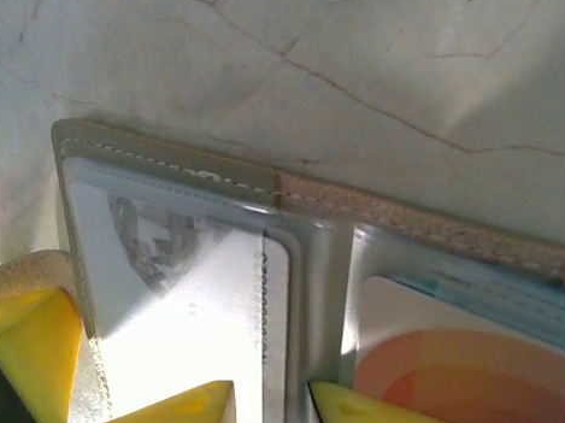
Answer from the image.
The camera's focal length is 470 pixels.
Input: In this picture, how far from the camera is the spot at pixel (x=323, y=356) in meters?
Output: 0.086 meters.
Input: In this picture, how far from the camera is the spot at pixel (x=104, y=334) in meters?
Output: 0.117 meters.
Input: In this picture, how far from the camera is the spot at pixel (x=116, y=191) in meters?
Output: 0.093 meters.
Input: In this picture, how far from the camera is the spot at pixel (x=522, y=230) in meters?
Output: 0.064 meters.
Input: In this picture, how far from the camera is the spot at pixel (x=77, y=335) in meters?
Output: 0.134 meters.
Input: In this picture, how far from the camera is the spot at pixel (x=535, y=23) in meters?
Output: 0.055 meters.
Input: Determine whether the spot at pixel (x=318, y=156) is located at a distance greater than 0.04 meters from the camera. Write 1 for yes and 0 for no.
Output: 1
